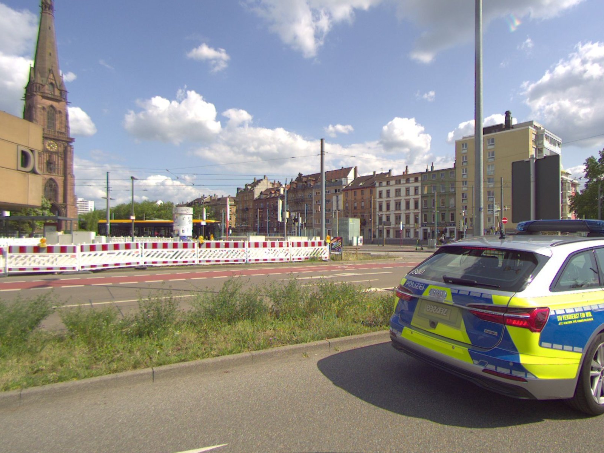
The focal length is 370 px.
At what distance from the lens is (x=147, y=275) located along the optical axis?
12.4 metres

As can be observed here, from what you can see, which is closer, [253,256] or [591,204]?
[253,256]

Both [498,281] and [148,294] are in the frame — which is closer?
[498,281]

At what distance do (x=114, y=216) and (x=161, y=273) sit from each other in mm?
29011

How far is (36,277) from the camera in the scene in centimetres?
1209

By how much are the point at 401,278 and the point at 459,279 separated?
64 cm

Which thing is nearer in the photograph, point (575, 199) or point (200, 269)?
point (200, 269)

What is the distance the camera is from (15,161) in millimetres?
21881

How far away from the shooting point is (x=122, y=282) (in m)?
10.9

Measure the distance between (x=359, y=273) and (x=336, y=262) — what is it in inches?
159

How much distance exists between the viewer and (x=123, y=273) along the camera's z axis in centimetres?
1332

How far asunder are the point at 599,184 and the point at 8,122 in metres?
85.6

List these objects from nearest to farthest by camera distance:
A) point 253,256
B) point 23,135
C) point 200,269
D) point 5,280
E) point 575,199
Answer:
point 5,280, point 200,269, point 253,256, point 23,135, point 575,199

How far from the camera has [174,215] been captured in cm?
2148

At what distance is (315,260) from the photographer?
1826 cm

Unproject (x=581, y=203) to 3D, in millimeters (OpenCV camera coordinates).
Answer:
(53529, -4292, 67780)

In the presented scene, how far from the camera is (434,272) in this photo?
3706 mm

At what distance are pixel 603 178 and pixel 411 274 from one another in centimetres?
8584

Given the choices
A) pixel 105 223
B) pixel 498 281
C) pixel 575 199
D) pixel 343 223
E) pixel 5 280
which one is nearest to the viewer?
pixel 498 281

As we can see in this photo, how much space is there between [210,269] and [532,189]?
11.1 metres

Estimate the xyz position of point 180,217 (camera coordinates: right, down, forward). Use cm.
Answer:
(-681, -50, 2148)

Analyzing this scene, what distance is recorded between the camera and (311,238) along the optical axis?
1871cm

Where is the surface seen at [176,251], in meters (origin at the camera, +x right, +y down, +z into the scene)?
(-7.01, 1.36, 21.43)
